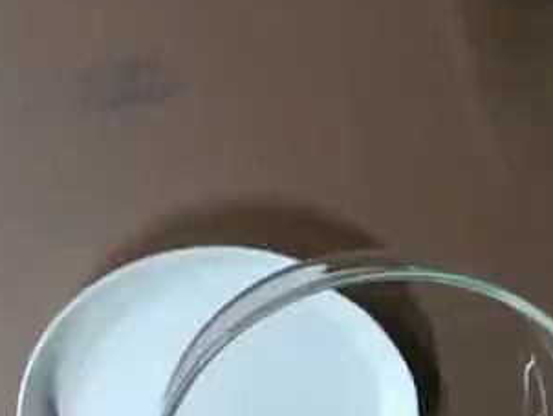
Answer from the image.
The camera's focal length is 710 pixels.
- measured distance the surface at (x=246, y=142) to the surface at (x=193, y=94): 1.2 in
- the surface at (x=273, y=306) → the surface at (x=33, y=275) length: 6.1 in
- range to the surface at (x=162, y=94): 11.5 in
